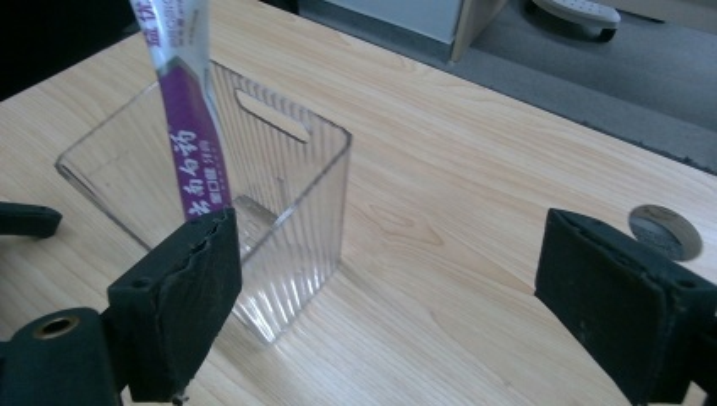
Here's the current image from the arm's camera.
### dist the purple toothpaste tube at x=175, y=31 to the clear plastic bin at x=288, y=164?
85 millimeters

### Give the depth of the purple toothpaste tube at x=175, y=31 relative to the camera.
160 millimeters

